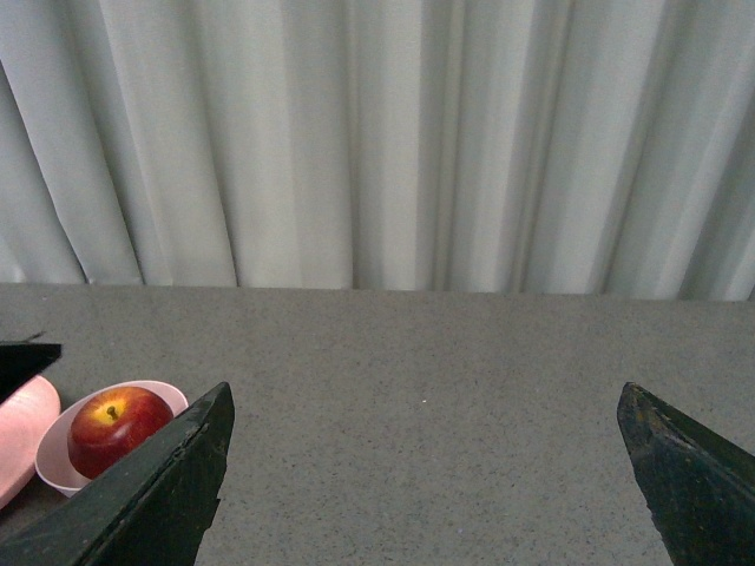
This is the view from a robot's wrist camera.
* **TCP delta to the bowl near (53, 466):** left 284 mm; down 258 mm; forward 189 mm
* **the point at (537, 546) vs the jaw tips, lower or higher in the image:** lower
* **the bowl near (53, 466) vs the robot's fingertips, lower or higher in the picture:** lower
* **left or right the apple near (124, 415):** left
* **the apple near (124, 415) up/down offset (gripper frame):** down 204 mm
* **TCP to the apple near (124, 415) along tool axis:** 194 mm
